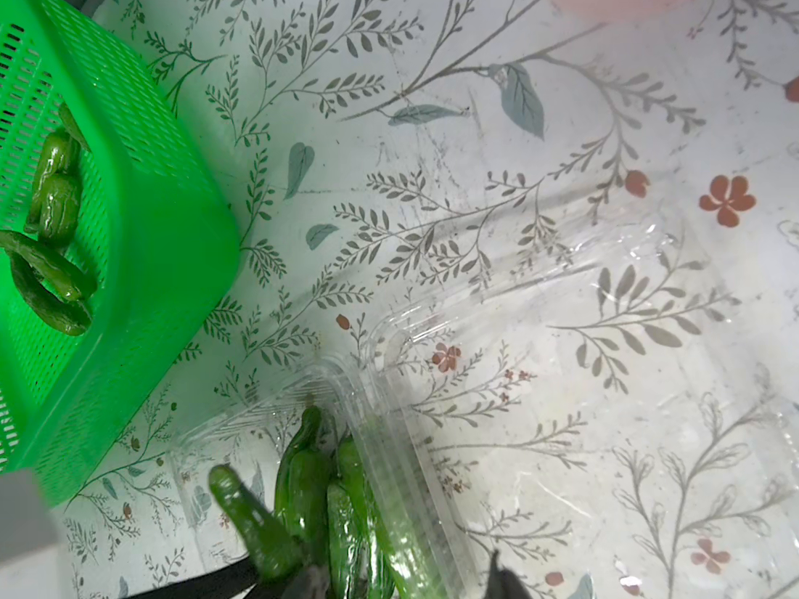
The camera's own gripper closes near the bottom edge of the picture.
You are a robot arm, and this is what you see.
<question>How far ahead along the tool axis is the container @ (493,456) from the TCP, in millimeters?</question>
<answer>117 mm in the pointing direction.</answer>
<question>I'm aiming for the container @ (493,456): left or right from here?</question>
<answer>Right!</answer>
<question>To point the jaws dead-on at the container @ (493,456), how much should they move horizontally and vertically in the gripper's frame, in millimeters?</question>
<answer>It's 37 mm to the right and 69 mm down.</answer>
